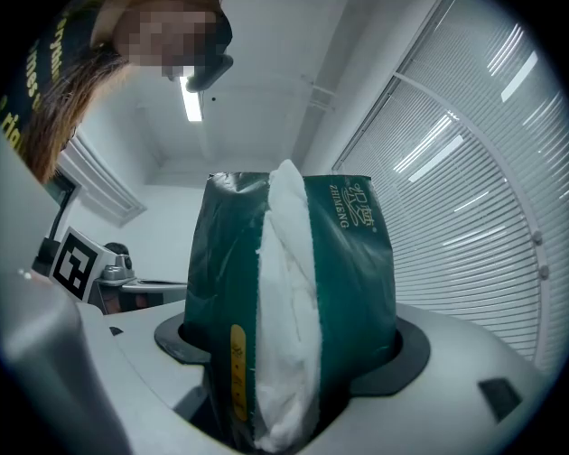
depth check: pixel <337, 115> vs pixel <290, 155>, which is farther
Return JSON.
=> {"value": "pixel <290, 155>"}
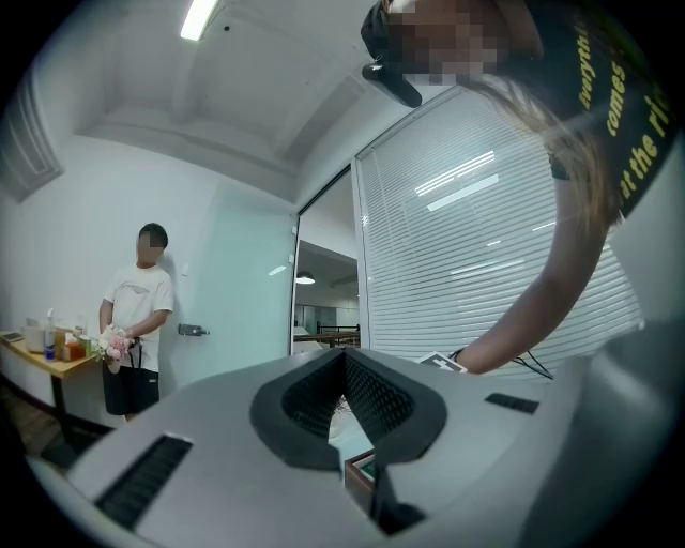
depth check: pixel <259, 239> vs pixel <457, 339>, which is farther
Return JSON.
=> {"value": "pixel <259, 239>"}
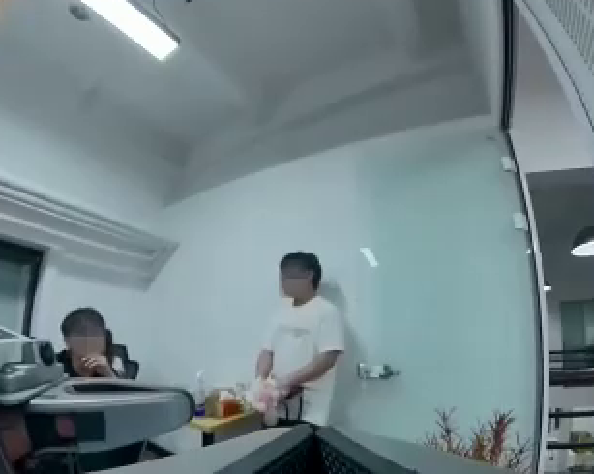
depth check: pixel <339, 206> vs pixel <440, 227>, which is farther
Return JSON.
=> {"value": "pixel <339, 206>"}
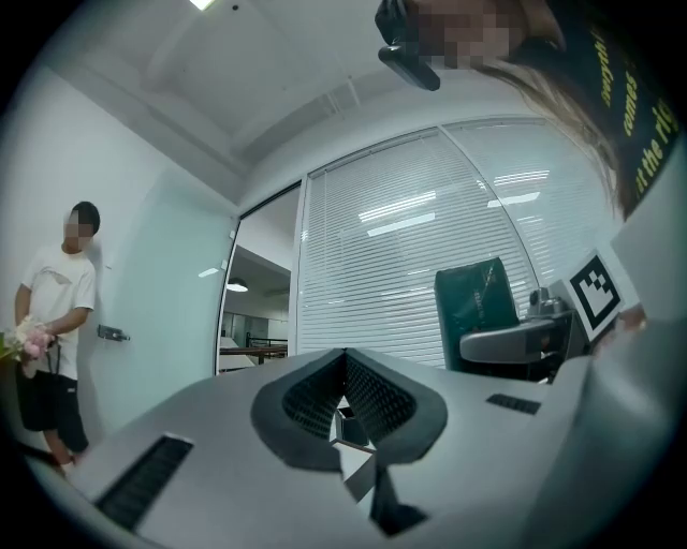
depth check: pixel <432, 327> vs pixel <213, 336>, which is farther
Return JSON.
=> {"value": "pixel <213, 336>"}
